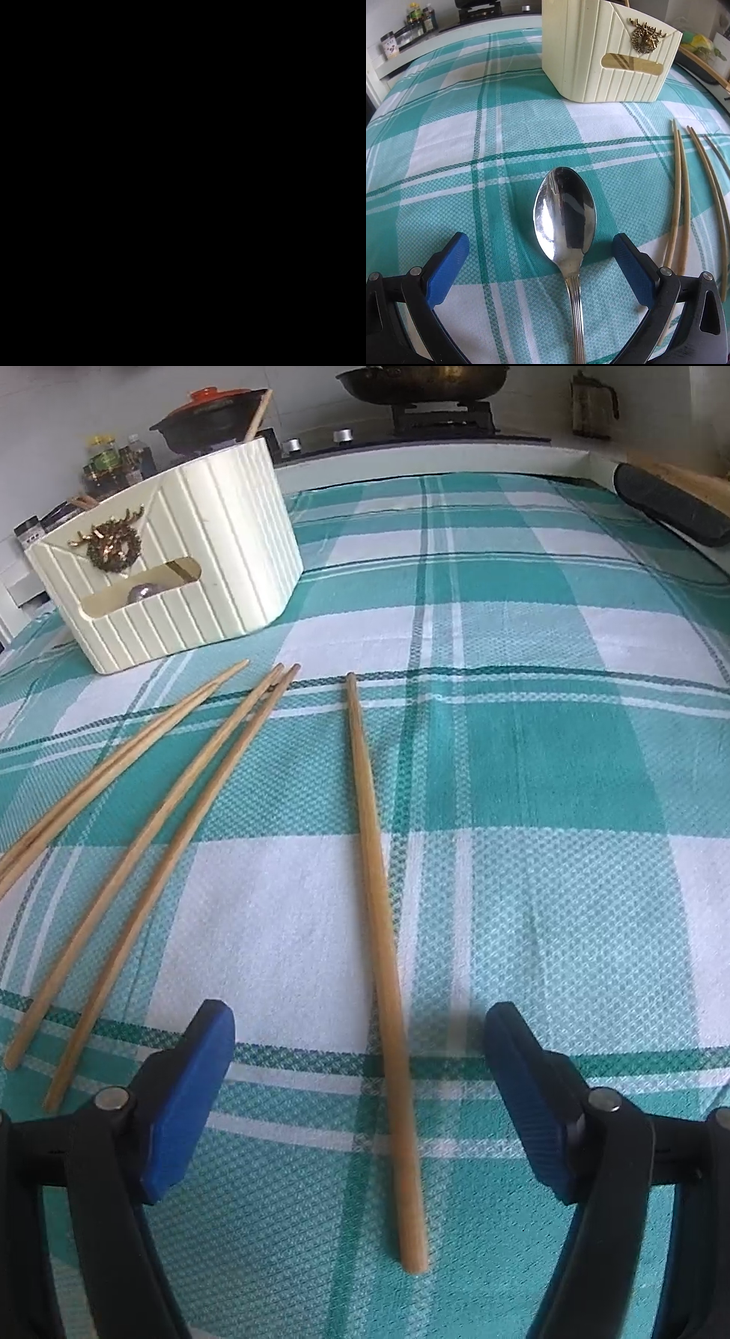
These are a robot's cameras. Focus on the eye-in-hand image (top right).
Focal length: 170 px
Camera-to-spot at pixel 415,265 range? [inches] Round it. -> about 4 in
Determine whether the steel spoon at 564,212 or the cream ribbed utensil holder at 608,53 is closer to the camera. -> the steel spoon
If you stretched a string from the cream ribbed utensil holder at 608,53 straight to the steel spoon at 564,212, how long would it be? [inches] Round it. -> about 6 in
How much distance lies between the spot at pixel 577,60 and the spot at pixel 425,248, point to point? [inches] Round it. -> about 8 in
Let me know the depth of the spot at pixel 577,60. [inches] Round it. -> about 6 in
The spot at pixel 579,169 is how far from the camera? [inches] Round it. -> about 6 in
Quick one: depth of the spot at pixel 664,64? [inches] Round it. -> about 6 in
